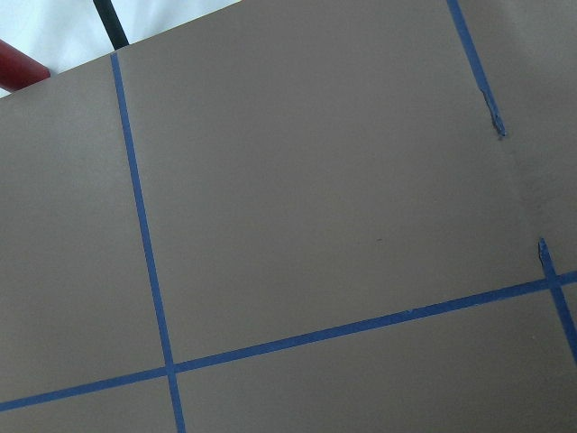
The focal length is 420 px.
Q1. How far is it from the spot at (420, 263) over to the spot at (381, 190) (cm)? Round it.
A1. 8cm

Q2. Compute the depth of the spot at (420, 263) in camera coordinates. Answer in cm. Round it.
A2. 42cm

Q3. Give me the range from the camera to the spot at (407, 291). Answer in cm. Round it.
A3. 42cm

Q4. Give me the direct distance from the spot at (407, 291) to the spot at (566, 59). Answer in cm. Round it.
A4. 28cm

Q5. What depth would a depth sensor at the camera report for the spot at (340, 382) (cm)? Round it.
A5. 43cm

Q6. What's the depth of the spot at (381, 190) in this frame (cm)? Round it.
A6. 44cm

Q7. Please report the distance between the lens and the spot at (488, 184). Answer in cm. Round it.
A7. 42cm

